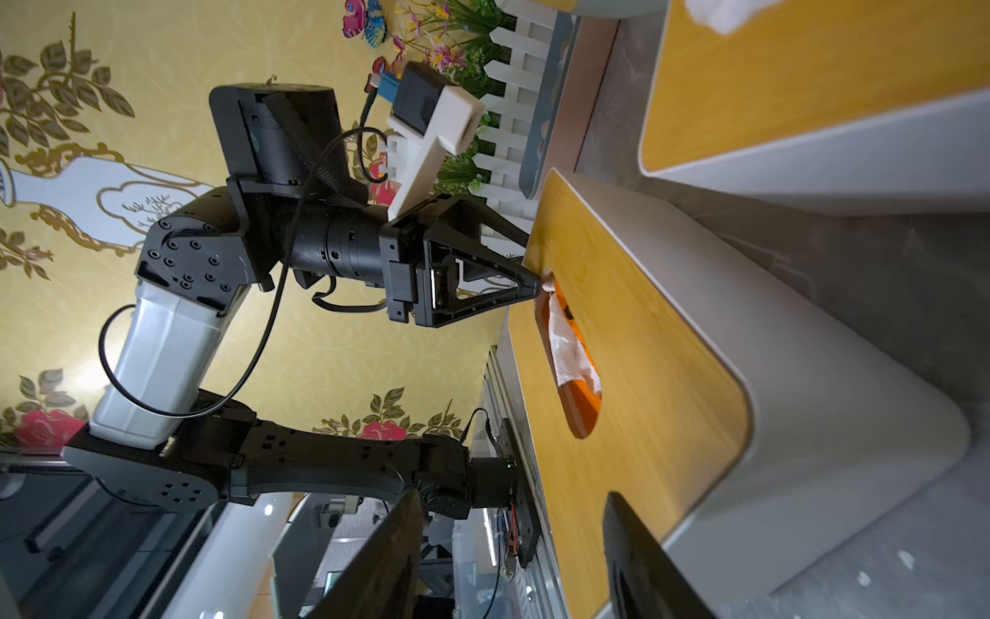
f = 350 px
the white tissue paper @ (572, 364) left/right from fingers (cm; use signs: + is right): 3.2
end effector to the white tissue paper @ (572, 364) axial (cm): 8.3
